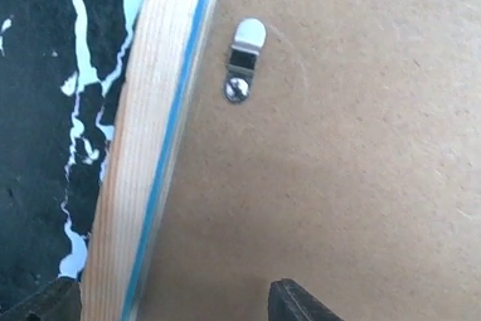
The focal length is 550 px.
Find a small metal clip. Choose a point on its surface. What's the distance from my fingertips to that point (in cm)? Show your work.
Where the fingertips would meet: at (170, 291), depth ≈ 14.9 cm
Small metal clip: at (248, 39), depth ≈ 14.8 cm
Ahead = object depth − fingertip depth = 14.8 − 14.9 = -0.1 cm
Right of the fingertips ≈ 2.1 cm
Down from the fingertips ≈ -6.9 cm
Distance = √(ahead² + right² + down²) = √((-0.1)² + 2.1² + (-6.9)²) = 7.2 cm
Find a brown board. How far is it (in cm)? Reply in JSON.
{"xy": [464, 168], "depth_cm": 14.7}
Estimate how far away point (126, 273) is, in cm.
17.6
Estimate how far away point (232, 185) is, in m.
0.163
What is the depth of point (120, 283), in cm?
17.7
